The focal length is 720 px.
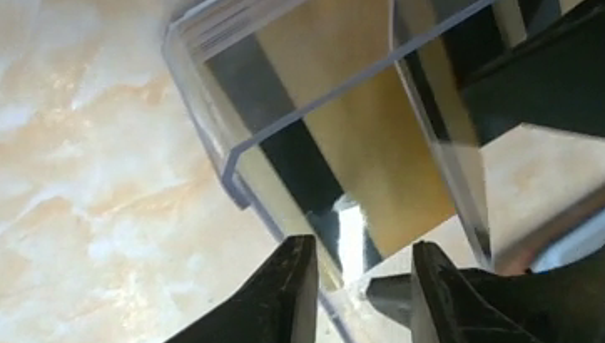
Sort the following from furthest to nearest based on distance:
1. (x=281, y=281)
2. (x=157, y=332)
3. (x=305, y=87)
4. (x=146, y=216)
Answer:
(x=157, y=332) → (x=146, y=216) → (x=305, y=87) → (x=281, y=281)

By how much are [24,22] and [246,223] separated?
8.6 centimetres

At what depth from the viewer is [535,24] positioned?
0.634 ft

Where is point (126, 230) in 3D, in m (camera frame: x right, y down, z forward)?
(-0.049, 0.016, 0.207)

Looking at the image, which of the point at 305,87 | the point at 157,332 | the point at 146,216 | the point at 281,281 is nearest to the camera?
the point at 281,281

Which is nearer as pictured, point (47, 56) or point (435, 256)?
point (435, 256)

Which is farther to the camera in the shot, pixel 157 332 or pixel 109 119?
pixel 157 332

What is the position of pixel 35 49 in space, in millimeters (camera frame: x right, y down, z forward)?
(-61, -28, 171)

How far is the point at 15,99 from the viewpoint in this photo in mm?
176

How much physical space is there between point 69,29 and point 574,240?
0.196 meters

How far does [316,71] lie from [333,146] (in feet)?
0.066

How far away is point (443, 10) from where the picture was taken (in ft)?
0.585

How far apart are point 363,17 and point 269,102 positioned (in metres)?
0.030

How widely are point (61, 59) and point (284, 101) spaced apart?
0.054m

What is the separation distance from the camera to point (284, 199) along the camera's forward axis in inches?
7.30

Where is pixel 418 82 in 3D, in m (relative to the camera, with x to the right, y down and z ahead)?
(0.029, -0.022, 0.179)

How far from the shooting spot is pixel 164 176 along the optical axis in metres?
0.202

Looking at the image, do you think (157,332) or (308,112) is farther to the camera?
(157,332)

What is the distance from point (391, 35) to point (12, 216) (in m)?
0.107

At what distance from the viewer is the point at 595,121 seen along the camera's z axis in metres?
0.179

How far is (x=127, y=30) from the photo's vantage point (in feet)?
0.577

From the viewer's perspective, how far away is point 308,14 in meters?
0.168

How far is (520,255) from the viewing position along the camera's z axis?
0.275m
